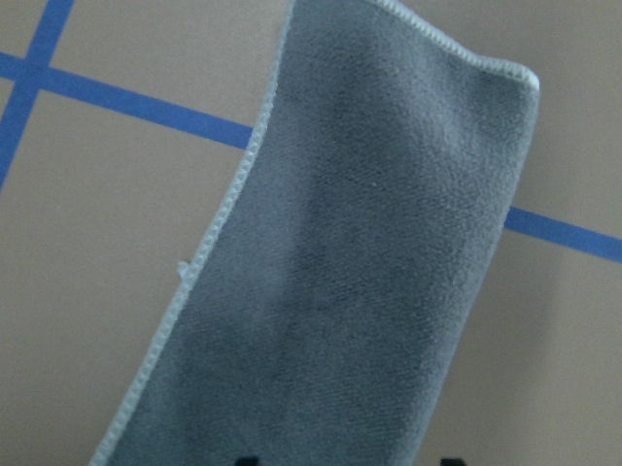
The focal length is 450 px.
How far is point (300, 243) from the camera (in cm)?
17.7
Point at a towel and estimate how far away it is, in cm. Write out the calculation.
Location: (360, 273)
Endpoints: (213, 220), (462, 329)
Size in the image = sqrt((462 - 213)^2 + (329 - 220)^2) = 272 px
True size ≈ 10.6 cm
Distance = focal length * true size / size in the image = 450 * 10.6 / 272 = 17.5 cm
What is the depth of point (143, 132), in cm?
18.2
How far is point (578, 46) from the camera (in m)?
0.204
